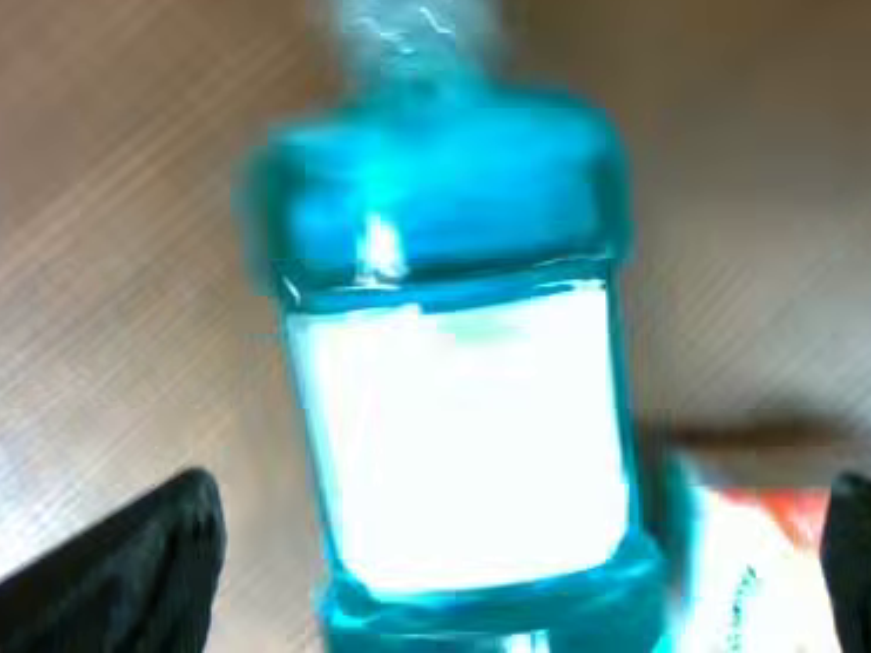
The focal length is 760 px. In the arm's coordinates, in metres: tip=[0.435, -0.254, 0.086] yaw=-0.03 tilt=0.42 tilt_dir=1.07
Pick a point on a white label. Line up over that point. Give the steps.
White label: pixel (463, 428)
Spot straight below the gripper: (469, 393)
Error right in the image: about -0.001 m
Error up in the image: about -0.007 m
Image right, in the arm's axes = (cos(yaw), sin(yaw)) = (cos(-0.03), sin(-0.03)) = (1.000, -0.030)
Image up, in the arm's axes = (-sin(yaw), cos(yaw)) = (0.030, 1.000)
Move = error right * image right + error up * image up = -0.001 * (1.000, -0.030) + (-0.007) * (0.030, 1.000) = (-0.001, -0.007) m
New position = tip + move = (0.435, -0.254) + (-0.001, -0.007) = (0.434, -0.261) m
Length of the move = sqrt((-0.001)^2 + (-0.007)^2) = 0.007 m
Lined up already (within 0.02 m)? 0.007 < 0.02, so yes
